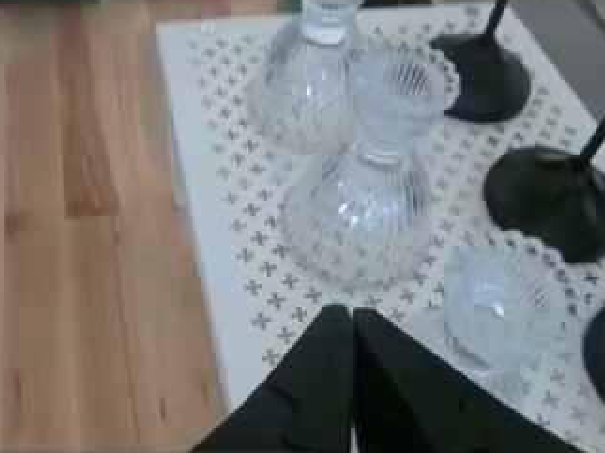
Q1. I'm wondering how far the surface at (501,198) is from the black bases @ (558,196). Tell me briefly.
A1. Around 2.5 cm, point to point.

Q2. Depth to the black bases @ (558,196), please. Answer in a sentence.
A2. The black bases @ (558,196) sit about 28.1 cm away.

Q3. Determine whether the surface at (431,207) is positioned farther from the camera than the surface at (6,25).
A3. no

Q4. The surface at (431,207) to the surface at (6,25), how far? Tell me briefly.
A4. Roughly 46.9 cm.

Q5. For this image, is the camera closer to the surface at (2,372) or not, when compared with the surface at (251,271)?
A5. no

